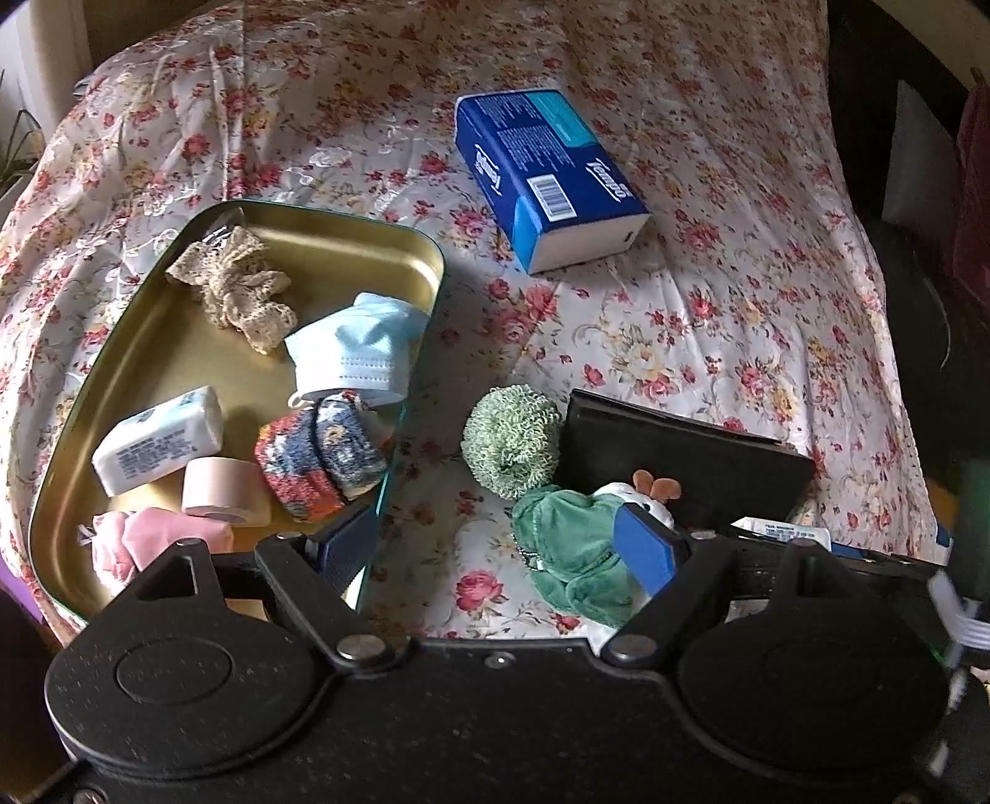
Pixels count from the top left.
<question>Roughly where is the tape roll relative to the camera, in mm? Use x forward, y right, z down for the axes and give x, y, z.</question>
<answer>(189, -132, 42)</answer>
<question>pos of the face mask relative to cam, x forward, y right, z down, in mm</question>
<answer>(224, -72, -26)</answer>
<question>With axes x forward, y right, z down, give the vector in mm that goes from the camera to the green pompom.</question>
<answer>(234, 6, 18)</answer>
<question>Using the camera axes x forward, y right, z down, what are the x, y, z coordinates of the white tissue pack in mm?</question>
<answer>(185, -170, 18)</answer>
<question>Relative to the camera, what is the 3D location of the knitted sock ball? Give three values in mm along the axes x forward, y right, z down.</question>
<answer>(206, -84, 24)</answer>
